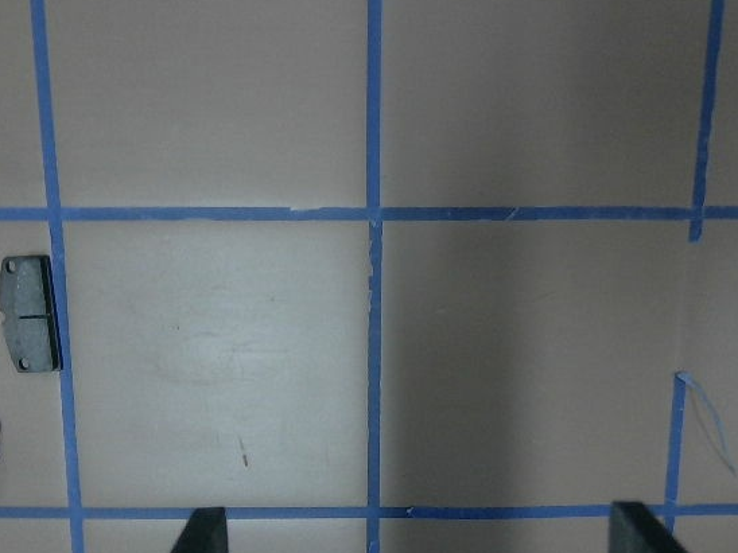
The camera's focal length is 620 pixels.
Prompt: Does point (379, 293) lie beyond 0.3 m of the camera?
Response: yep

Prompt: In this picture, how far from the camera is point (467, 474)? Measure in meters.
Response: 0.499

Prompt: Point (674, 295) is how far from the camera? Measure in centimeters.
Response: 48.2

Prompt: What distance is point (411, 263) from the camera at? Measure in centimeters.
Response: 47.7

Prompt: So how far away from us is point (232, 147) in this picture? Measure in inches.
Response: 18.3

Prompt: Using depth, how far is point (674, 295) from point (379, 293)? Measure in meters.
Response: 0.227

